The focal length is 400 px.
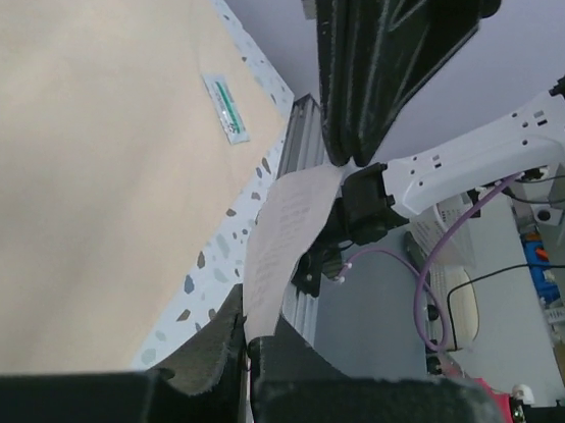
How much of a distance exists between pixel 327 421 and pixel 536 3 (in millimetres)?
734

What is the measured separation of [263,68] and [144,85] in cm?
28.2

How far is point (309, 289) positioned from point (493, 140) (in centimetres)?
28.3

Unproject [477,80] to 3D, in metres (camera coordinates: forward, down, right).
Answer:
(0.684, -0.224, 0.333)

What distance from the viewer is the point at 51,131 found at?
30.7 cm

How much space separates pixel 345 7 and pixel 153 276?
293 mm

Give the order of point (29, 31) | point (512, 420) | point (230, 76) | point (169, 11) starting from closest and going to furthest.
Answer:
point (29, 31) → point (169, 11) → point (230, 76) → point (512, 420)

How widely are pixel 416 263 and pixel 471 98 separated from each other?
1.374 ft

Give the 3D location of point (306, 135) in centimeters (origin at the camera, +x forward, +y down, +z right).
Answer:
(70.3, -13.4, 4.2)

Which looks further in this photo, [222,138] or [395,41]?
[222,138]

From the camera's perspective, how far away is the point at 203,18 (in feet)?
1.776

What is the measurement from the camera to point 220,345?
0.087 metres

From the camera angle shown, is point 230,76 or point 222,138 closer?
point 222,138

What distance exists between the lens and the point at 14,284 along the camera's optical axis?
25.2cm

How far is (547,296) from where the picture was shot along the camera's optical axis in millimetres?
2407

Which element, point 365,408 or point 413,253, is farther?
point 413,253

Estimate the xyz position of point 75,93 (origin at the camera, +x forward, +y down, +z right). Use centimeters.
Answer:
(33.7, -10.1, -17.6)

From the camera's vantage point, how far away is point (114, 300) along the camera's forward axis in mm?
306

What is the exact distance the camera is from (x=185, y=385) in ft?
0.205

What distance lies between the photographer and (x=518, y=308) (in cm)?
233.4

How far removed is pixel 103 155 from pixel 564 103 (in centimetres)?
43.0

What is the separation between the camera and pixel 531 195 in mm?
846

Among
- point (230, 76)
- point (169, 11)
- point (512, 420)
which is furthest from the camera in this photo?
point (512, 420)
